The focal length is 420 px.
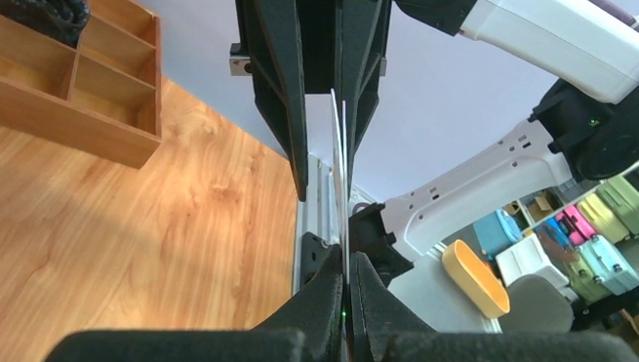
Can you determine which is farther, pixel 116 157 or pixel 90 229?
pixel 116 157

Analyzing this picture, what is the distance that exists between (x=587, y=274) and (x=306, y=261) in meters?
3.830

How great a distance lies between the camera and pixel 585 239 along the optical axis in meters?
3.602

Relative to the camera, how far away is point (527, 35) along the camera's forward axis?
0.973 feet

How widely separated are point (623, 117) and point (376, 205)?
265mm

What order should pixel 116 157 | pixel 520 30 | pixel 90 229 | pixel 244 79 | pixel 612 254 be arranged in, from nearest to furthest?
pixel 520 30 < pixel 90 229 < pixel 116 157 < pixel 244 79 < pixel 612 254

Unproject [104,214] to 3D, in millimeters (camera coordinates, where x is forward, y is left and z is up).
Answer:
(420, 206, -32)

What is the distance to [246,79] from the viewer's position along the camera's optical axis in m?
0.696

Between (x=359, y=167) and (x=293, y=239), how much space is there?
10.79 inches

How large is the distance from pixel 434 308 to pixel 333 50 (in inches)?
25.76

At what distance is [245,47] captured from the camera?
212mm

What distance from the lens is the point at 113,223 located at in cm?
42.0

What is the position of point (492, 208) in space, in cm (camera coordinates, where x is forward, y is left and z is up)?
(43.9, -18.6, -2.9)

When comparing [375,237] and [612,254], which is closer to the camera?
[375,237]

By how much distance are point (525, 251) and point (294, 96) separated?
3.863 meters

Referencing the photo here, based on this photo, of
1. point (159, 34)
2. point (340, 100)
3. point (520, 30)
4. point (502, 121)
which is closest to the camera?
point (340, 100)

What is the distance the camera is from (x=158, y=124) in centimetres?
48.0

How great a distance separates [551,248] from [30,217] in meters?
4.089

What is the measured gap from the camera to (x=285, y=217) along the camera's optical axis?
0.616 metres

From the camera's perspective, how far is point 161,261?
1.406ft

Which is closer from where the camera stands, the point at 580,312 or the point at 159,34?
the point at 159,34

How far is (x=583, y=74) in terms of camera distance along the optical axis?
0.324 m

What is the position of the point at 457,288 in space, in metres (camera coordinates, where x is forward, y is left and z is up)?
(0.876, -0.297, -0.231)
